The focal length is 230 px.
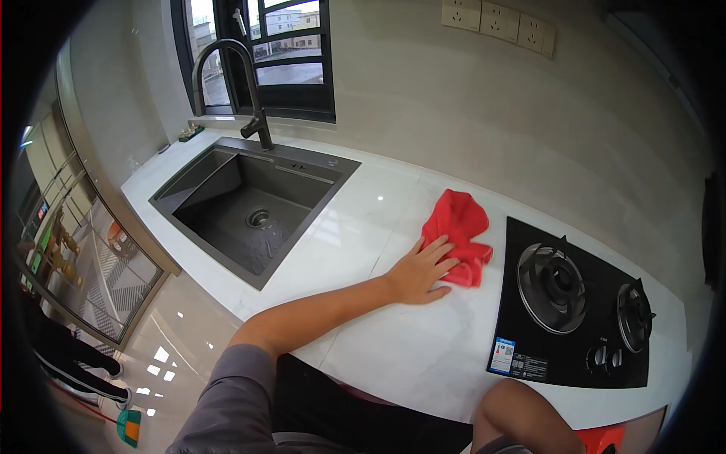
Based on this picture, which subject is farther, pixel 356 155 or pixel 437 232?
pixel 356 155

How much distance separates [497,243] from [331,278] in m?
0.387

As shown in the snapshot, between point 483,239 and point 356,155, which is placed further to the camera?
point 356,155

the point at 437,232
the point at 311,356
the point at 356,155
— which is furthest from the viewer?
the point at 356,155

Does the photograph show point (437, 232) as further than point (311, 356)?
Yes

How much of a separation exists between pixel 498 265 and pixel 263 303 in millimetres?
499

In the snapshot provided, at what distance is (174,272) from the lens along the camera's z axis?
1300 millimetres

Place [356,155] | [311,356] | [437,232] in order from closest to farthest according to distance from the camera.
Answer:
[311,356] → [437,232] → [356,155]

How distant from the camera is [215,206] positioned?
89.0 cm

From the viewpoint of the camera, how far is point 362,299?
36.4cm

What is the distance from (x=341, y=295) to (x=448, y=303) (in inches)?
7.81

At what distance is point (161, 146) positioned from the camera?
35.95 inches

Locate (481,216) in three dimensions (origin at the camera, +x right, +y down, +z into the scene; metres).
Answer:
(0.273, -0.034, 0.507)

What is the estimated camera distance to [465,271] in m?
0.400

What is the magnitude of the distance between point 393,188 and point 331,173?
20.5 centimetres

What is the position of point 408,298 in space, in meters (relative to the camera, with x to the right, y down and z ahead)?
(0.072, 0.116, 0.386)

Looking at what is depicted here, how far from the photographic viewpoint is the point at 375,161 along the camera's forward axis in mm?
682

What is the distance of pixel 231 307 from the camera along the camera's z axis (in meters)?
0.391

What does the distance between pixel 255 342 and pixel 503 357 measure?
411mm

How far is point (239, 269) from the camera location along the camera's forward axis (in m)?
0.446

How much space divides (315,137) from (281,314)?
2.150ft

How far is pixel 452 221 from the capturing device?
0.467 metres

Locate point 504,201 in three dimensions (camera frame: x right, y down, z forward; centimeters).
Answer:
(40.6, -8.9, 59.6)
